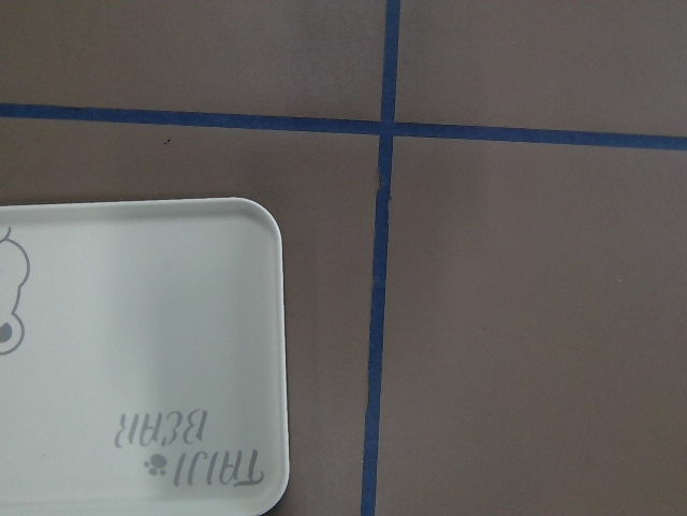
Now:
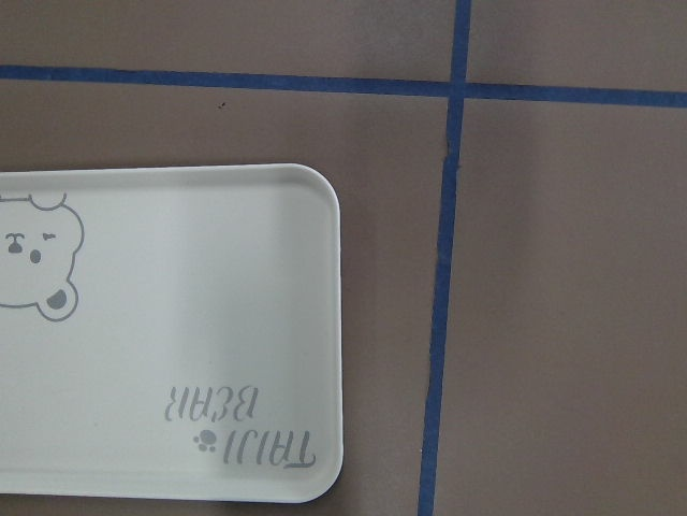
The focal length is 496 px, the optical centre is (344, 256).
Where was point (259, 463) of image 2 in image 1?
[209, 484]
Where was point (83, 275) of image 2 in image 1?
[28, 308]
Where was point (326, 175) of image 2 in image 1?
[268, 207]
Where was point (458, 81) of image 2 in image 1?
[388, 120]
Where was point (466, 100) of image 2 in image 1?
[395, 138]
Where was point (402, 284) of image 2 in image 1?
[341, 307]
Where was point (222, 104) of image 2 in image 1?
[167, 141]
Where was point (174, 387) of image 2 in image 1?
[124, 414]
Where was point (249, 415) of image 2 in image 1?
[198, 437]
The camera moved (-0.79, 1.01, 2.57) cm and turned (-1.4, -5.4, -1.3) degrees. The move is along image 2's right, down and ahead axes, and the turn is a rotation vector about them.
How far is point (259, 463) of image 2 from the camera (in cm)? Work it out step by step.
Match in image 1: (209, 484)
Lens distortion: small
Without the rotation = (209, 484) rotated by (1.4, 5.4, 1.3) degrees = (254, 462)
Disparity in x = 254 - 259 = -5 px, too small to triangulate
Estimated depth ~ 33.6 cm
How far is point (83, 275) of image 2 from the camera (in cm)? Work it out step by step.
Match in image 1: (28, 308)
Lens distortion: small
Without the rotation = (28, 308) rotated by (1.4, 5.4, 1.3) degrees = (90, 287)
Disparity in y = 287 - 275 = 12 px
Pixels from centre = 287 - 256 = 31 px
Depth = (focal length * move down - pixels from centre * move ahead) / disparity = (496 * 1.01 - 31 * 2.57) / 12 = (500.96 - 79.67) / 12 = 421.29 / 12 = 35.1 cm
